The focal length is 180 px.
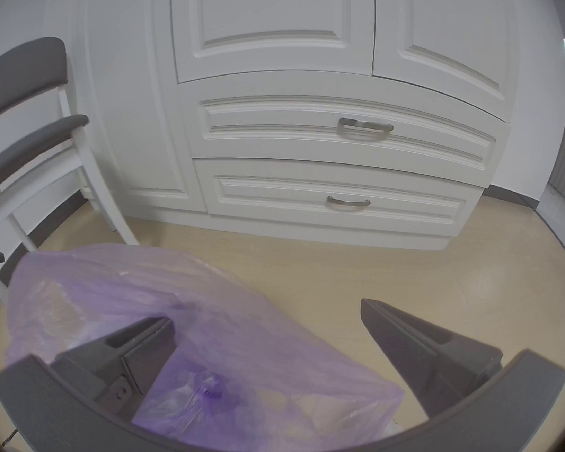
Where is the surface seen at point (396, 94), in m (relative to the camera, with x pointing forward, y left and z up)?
(0.251, -0.216, 0.240)

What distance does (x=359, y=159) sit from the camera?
0.352 m

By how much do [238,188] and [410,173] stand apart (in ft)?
1.389

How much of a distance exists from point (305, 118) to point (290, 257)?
1.187ft

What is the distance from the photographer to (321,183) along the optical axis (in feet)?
1.360

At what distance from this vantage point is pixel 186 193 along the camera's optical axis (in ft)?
1.619

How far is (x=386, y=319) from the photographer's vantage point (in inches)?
2.79

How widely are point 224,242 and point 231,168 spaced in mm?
244

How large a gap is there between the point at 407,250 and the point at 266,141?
0.542 m

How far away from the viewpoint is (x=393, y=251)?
0.521m

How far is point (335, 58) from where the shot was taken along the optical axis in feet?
0.768

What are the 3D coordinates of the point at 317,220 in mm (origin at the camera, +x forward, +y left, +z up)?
(489, -96, 16)

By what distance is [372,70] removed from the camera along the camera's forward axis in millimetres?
237

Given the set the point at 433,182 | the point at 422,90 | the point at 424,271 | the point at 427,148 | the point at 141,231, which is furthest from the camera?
the point at 141,231

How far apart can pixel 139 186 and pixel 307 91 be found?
60.0 cm

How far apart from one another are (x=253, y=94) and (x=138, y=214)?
0.664m

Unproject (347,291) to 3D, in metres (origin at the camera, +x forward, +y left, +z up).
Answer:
(0.432, -0.165, -0.167)

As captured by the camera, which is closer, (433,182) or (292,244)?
(433,182)

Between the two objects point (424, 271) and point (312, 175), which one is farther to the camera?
point (424, 271)

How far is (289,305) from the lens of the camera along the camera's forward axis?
0.409m

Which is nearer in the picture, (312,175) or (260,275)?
(312,175)

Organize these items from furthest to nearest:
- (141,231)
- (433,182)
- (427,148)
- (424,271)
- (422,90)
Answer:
(141,231), (424,271), (433,182), (427,148), (422,90)

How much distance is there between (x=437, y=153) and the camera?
0.999ft
